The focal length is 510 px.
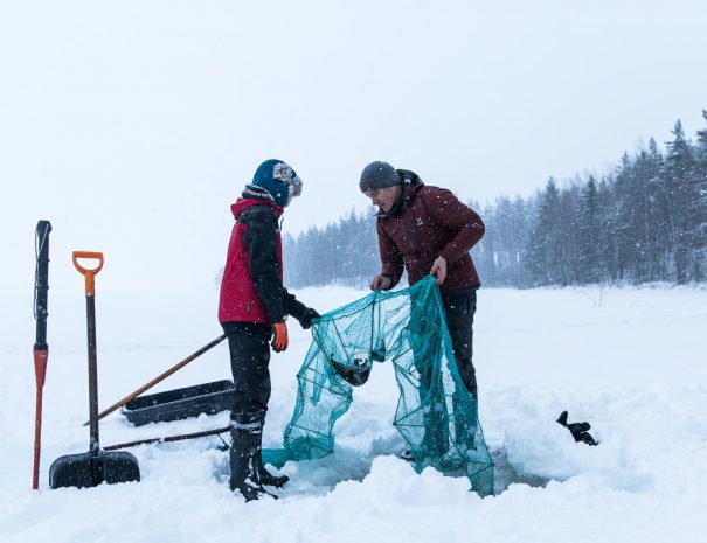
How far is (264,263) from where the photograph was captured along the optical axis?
3000 millimetres

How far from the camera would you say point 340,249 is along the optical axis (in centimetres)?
7006

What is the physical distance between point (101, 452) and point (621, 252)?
45.8 metres

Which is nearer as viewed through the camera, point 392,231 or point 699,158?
point 392,231

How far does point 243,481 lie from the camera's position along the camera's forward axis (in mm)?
2893

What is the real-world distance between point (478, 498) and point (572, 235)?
49.3 m

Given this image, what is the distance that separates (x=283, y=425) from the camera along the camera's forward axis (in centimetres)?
425

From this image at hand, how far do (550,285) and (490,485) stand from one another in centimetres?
4977

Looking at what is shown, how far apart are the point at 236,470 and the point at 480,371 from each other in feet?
15.1

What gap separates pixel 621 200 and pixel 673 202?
5687 mm

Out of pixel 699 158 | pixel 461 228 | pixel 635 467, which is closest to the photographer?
pixel 635 467

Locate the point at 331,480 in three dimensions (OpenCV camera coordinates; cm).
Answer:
(-15, 138, 339)

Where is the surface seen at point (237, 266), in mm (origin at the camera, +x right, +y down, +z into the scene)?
(-703, -28, 3119)

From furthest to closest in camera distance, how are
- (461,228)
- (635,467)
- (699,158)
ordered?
1. (699,158)
2. (461,228)
3. (635,467)

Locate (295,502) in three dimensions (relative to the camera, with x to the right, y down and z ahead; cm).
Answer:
(-28, 112, 247)

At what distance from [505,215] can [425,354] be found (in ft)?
238

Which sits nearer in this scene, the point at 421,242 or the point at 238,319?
the point at 238,319

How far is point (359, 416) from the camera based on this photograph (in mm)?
4359

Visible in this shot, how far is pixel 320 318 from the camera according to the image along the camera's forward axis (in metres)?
3.50

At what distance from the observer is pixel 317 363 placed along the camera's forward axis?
361 centimetres

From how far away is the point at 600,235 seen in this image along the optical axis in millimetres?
42875

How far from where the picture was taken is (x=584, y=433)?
11.8 feet

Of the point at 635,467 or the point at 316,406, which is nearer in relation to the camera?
the point at 635,467
